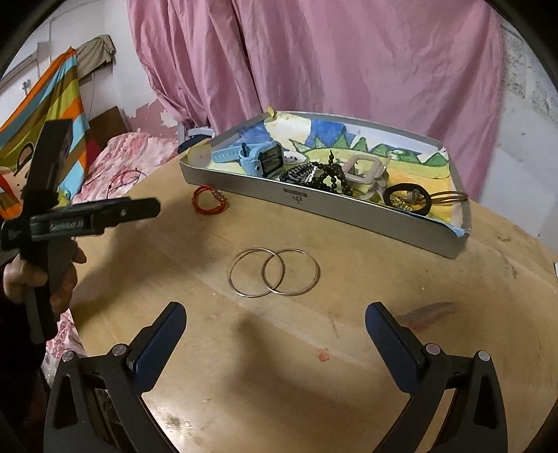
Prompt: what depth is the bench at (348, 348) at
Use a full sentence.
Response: Seen from the camera, the bench at (348, 348) lies at a depth of 4.7 in.

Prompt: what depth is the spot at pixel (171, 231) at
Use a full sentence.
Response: Seen from the camera, the spot at pixel (171, 231) lies at a depth of 8.6 in.

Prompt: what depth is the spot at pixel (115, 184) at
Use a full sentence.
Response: Seen from the camera, the spot at pixel (115, 184) lies at a depth of 40.5 in.

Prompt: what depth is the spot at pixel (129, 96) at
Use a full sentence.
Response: Seen from the camera, the spot at pixel (129, 96) lies at a depth of 55.3 in.

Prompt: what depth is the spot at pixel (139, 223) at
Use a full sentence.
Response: Seen from the camera, the spot at pixel (139, 223) lies at a depth of 9.4 in.

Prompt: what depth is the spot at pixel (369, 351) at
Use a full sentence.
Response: Seen from the camera, the spot at pixel (369, 351) lies at a depth of 4.6 in.

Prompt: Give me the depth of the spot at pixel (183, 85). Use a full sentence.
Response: Relative to the camera, the spot at pixel (183, 85) sits at a depth of 33.2 in.

